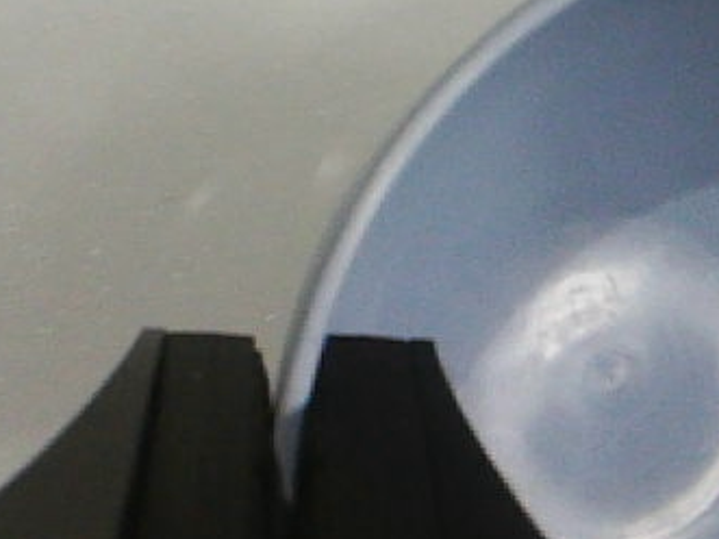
Is the distance from the camera to the spot at 674,9 smaller than the distance from the camera to the spot at 131,5? Answer: yes
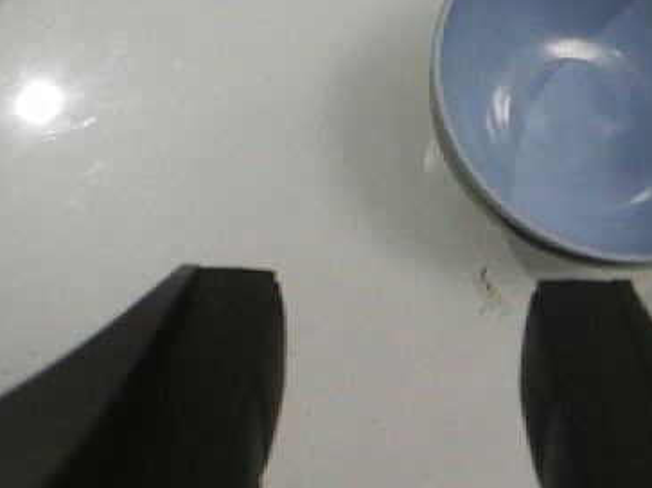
Is the distance from the camera to the spot at 178,417 smaller than the distance from the camera to the spot at 108,237? Answer: yes
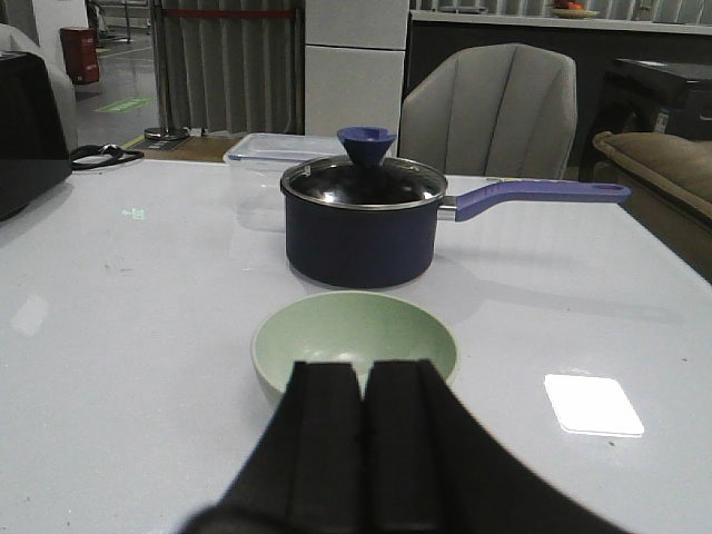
Is the distance from the camera to the spot at 152,197 smaller than the distance from the camera to the spot at 526,92? Answer: yes
